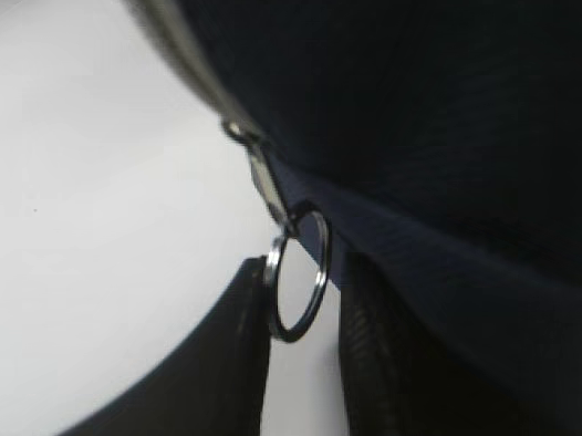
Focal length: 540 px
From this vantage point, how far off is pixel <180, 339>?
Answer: Around 18 centimeters.
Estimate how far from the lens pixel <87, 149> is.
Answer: Around 25 centimeters.
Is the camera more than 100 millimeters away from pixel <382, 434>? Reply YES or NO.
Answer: NO.
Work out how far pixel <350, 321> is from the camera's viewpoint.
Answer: Around 10 centimeters.
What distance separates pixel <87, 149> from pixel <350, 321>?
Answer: Around 19 centimeters.
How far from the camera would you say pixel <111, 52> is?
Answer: Around 30 centimeters.
